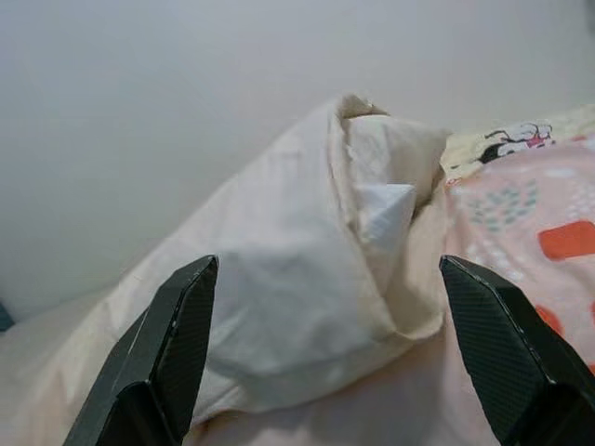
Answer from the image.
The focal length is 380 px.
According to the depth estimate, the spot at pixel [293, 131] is 319 mm from the camera.
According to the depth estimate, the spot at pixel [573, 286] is 236 mm from the camera.
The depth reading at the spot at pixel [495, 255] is 284 mm.
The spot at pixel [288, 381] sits 225 mm from the camera.
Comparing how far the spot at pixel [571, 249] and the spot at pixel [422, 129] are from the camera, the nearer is the spot at pixel [571, 249].
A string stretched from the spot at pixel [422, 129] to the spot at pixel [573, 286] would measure 226 mm.
